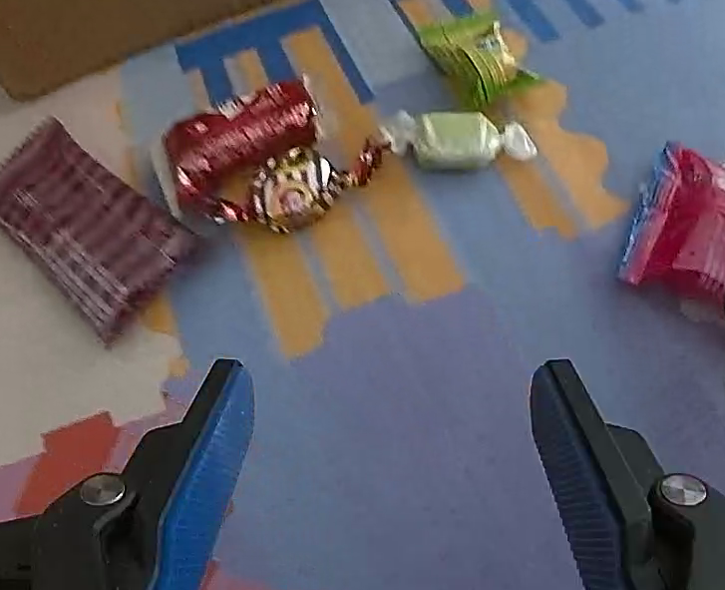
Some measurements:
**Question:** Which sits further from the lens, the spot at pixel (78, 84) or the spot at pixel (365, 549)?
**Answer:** The spot at pixel (78, 84).

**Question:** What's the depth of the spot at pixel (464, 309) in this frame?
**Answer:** Approx. 17.7 cm.

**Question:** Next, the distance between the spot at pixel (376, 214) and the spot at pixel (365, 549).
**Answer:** Approx. 10.0 cm.

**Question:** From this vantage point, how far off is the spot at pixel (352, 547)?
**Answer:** Approx. 15.5 cm.

